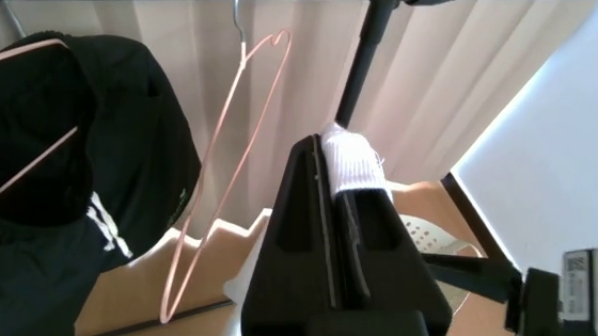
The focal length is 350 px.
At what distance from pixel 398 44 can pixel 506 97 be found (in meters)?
0.606

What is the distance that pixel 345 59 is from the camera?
89.7 centimetres

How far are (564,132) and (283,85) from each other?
3.184ft

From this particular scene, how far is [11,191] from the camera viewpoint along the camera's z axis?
38.3 centimetres

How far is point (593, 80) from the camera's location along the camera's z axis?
1045 mm

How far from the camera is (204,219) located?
1345mm

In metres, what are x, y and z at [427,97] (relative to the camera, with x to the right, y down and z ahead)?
(0.419, -0.231, 1.123)

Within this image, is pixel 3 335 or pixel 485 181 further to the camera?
pixel 485 181

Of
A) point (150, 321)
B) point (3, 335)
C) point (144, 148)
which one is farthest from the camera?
point (150, 321)

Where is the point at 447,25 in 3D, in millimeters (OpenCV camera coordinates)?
(388, -373, 892)

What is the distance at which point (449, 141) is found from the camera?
4.576 ft

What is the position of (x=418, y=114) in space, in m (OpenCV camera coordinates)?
(0.409, -0.185, 1.189)

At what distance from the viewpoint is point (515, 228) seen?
4.635 ft

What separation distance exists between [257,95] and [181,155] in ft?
1.074

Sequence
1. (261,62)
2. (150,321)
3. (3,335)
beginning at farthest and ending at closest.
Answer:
(150,321) → (261,62) → (3,335)

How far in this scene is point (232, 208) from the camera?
1.350m

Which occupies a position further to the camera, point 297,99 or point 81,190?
point 297,99

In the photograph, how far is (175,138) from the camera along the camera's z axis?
2.038ft

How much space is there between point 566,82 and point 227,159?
3.682 ft

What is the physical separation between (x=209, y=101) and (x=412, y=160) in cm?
90.2

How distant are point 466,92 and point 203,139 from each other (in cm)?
86.4

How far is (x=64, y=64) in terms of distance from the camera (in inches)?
15.77

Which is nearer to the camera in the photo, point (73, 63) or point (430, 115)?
point (73, 63)
